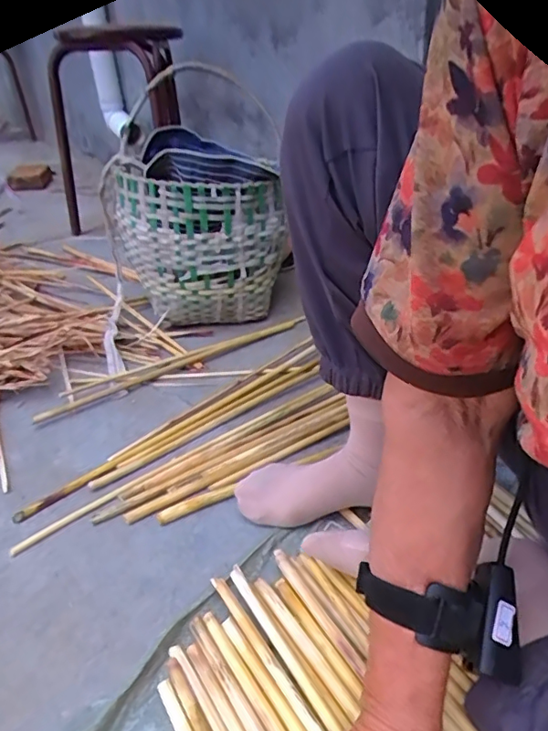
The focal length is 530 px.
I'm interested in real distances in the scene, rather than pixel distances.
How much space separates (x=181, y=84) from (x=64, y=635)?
4.343 ft

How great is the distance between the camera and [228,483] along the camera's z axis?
1.926 ft

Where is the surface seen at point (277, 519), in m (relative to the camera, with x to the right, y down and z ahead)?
(0.003, 0.156, 0.536)

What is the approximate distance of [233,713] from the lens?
1.256 feet

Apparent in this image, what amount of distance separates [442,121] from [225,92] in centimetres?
124.9

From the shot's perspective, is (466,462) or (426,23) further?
(426,23)

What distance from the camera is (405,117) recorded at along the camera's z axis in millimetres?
345

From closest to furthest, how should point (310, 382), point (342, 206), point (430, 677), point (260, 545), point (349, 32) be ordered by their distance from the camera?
point (430, 677) < point (342, 206) < point (260, 545) < point (310, 382) < point (349, 32)

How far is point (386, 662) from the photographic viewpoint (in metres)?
0.320

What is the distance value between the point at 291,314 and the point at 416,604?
0.730m

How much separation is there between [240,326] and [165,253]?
7.14 inches

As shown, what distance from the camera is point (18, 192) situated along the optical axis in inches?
74.62

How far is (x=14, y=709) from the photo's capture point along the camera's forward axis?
402 mm

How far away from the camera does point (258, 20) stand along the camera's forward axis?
1147 millimetres

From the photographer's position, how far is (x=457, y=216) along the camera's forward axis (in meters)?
0.240

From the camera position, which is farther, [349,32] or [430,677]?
[349,32]

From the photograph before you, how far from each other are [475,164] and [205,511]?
446 mm

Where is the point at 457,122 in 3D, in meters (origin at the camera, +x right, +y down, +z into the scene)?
(0.079, -0.105, 0.227)

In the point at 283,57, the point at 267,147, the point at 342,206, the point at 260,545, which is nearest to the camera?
the point at 342,206

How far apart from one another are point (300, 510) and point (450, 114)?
1.313ft

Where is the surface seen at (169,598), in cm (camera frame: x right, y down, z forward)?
(-9.4, 21.1, 47.5)

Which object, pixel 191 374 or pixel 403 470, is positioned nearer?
pixel 403 470

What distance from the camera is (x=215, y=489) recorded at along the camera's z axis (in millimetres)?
579
